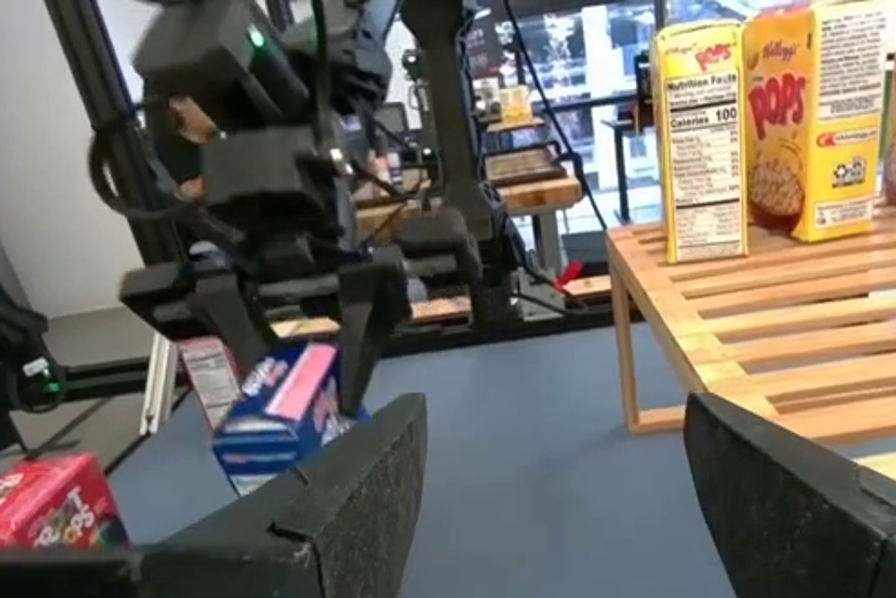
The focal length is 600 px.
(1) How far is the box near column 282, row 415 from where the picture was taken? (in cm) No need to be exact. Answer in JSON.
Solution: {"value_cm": 25}
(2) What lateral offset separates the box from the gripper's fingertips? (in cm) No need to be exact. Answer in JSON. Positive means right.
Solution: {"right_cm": -11}
